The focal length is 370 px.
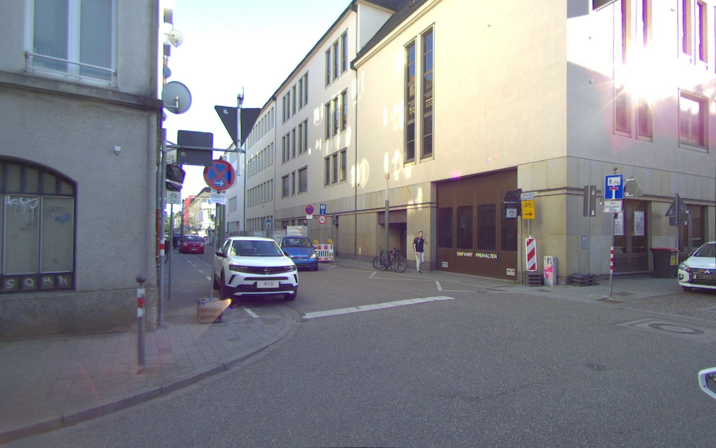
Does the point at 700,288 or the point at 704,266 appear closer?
the point at 704,266

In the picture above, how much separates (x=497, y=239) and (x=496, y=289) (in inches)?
189

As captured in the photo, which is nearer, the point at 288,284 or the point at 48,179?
the point at 48,179

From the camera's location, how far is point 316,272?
14.3 meters

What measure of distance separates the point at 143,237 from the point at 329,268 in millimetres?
10895

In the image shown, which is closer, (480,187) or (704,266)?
(704,266)

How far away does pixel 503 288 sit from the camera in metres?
10.3

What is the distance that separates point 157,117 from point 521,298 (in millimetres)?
8524

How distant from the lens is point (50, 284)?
555cm

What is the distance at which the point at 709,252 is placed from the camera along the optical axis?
468 inches

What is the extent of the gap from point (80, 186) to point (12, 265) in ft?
4.69

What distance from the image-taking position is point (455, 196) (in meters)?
16.7

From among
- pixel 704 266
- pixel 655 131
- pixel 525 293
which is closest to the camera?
pixel 525 293

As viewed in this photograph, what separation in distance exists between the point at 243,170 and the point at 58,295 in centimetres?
5179

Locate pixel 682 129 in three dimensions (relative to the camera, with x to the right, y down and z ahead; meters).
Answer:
(13.47, -3.89, 15.37)

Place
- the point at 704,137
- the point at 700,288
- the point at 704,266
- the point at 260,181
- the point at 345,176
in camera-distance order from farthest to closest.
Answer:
the point at 260,181 → the point at 345,176 → the point at 704,137 → the point at 700,288 → the point at 704,266

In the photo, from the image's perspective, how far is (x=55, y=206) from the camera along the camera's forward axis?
5627 mm

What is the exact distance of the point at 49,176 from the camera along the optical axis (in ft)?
18.4

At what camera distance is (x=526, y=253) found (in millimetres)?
12334

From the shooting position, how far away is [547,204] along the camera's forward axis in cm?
1221

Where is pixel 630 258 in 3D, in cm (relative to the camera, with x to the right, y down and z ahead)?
(995, 113, 1356)

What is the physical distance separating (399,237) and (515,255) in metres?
9.67

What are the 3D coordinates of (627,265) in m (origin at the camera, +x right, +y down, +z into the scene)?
(9.83, 1.37, 13.57)
